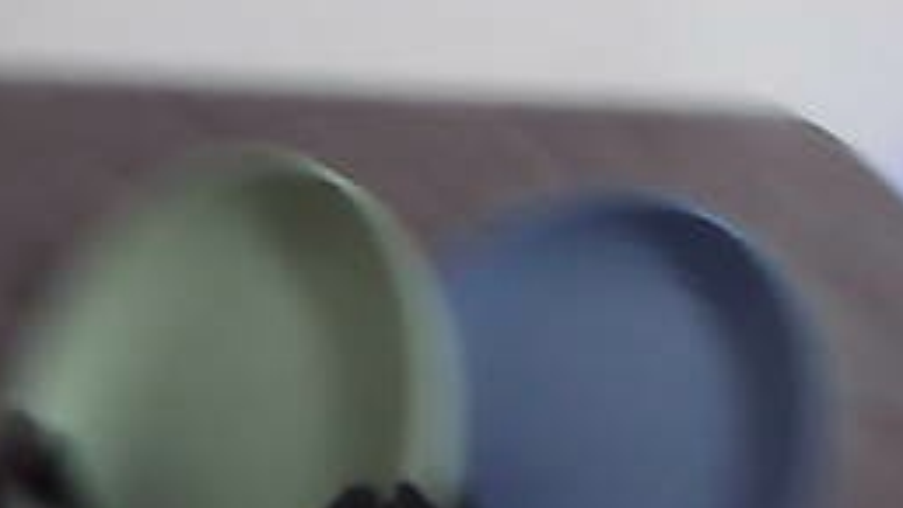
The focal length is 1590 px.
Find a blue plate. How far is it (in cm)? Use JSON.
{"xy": [638, 352], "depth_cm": 60.4}
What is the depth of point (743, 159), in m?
1.104
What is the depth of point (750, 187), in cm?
107.0
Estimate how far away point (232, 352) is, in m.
0.520
